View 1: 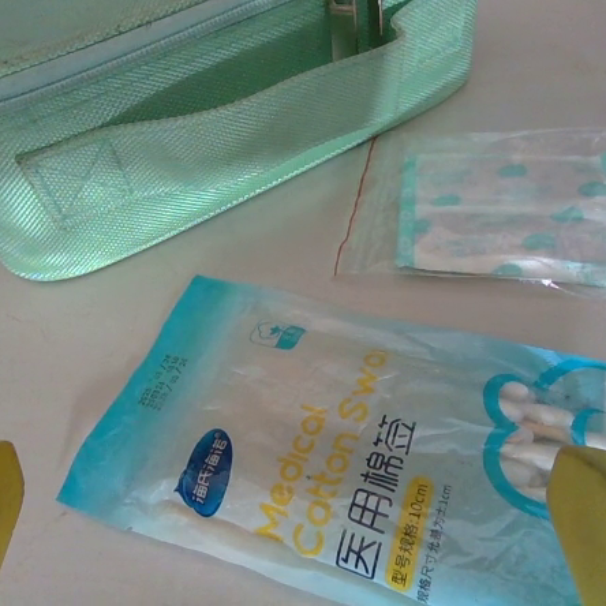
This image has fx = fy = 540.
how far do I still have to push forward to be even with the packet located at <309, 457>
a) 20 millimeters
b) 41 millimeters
b
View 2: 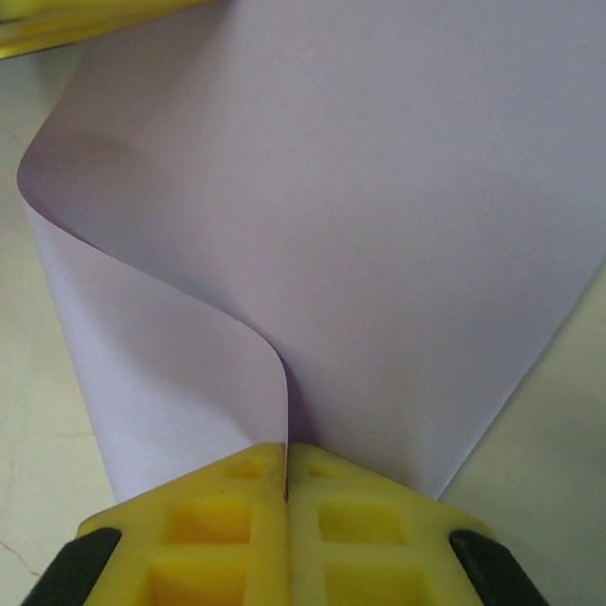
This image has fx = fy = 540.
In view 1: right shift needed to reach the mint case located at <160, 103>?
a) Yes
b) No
b
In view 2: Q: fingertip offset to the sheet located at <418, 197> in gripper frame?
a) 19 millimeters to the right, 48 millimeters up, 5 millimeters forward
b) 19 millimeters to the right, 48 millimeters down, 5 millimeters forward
a
